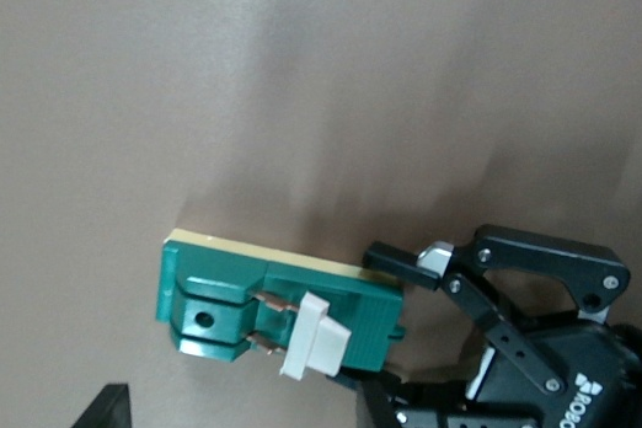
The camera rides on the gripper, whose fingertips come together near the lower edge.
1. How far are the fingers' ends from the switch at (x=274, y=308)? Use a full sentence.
The gap between the jaw tips and the switch at (x=274, y=308) is about 2.3 in.
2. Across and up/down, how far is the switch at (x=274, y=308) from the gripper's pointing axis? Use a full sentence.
The sideways and vertical offset from the gripper's axis to the switch at (x=274, y=308) is 0.4 in to the right and 0.9 in up.
